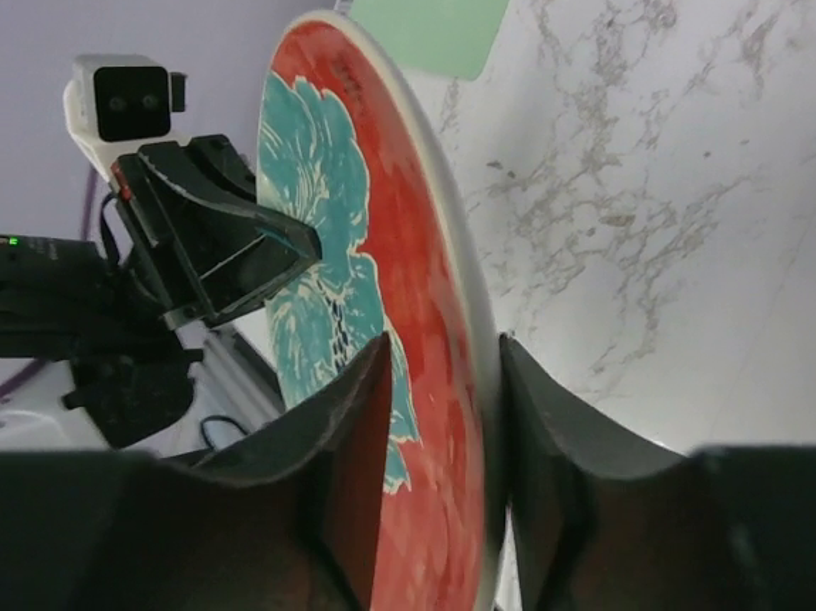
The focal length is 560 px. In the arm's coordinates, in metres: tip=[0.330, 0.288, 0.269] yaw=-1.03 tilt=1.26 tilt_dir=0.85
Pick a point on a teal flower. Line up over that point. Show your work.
Teal flower: pixel (327, 314)
Spot straight below the gripper: (732, 388)
Gap right in the image ≈ -0.113 m
Gap up in the image ≈ 0.032 m
Image right, in the arm's axes = (cos(yaw), sin(yaw)) = (cos(-1.03), sin(-1.03)) = (0.515, -0.857)
Image up, in the arm's axes = (-sin(yaw), cos(yaw)) = (0.857, 0.515)
Move = gap right × image right + gap up × image up = -0.113 × (0.515, -0.857) + 0.032 × (0.857, 0.515) = (-0.031, 0.113) m
Target = tip + move = (0.330, 0.288) + (-0.031, 0.113) = (0.299, 0.401) m
Distance to move = √((-0.031)² + 0.113²) = 0.117 m
Lined up already (within 0.02 m)? 0.117 ≥ 0.02, so no
